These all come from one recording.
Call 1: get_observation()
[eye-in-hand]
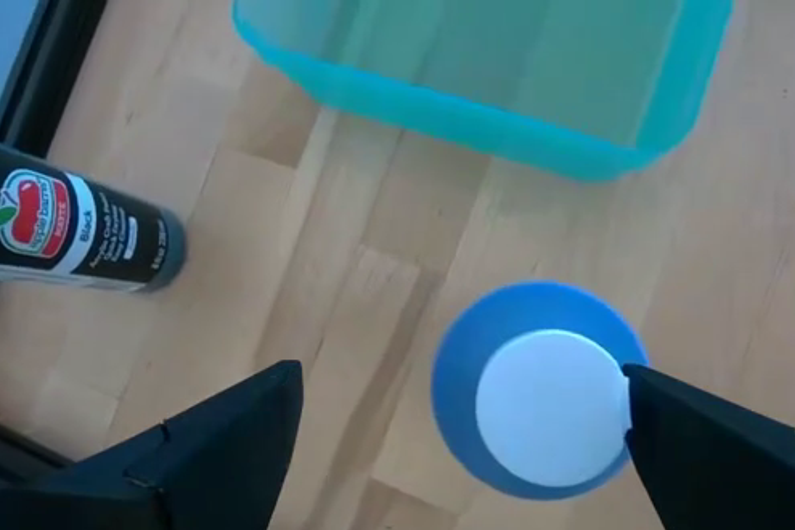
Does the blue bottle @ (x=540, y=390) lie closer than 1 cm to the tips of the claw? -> no
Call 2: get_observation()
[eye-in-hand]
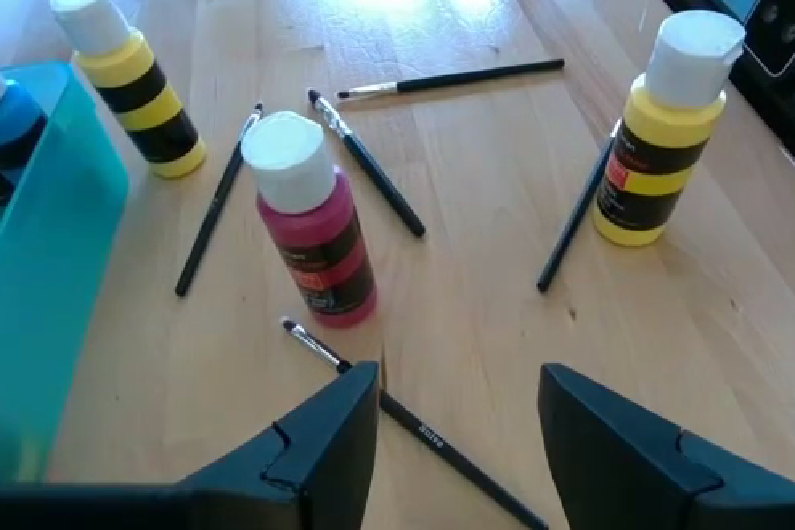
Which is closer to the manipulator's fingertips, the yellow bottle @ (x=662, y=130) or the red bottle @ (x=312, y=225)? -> red bottle
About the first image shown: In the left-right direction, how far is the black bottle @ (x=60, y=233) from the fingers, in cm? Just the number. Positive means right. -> -14.3
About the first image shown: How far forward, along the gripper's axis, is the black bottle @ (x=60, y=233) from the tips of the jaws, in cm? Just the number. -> 9.5
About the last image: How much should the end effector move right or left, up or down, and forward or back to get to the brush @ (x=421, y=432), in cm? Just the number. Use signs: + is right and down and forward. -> [-0.6, +6.7, +8.0]
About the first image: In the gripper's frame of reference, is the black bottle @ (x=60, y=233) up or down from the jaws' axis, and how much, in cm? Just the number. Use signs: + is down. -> -1.0
